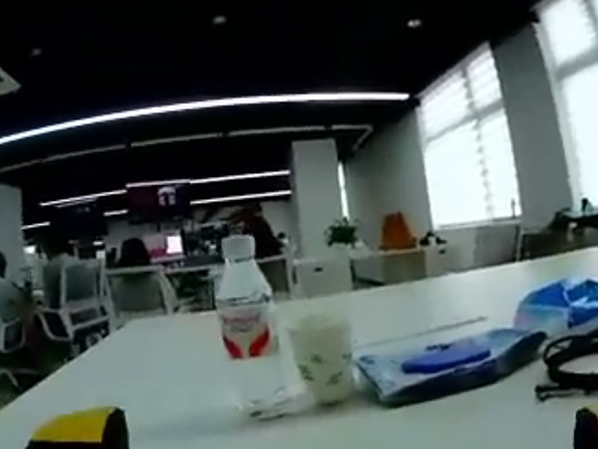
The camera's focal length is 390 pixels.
1. Can you tell whether the cup is broader than 3 inches? (yes/no)
No.
